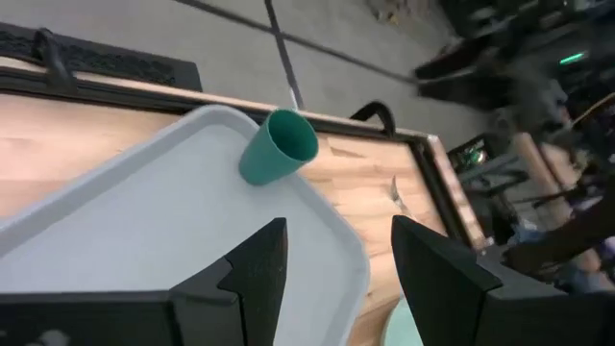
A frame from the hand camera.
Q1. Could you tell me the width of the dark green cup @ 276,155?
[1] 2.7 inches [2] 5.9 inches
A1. [1]

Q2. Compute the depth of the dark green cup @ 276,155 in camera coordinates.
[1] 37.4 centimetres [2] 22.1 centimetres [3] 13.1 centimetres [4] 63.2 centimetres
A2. [1]

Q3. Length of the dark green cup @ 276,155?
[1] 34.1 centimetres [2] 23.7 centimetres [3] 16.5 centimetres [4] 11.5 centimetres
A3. [4]

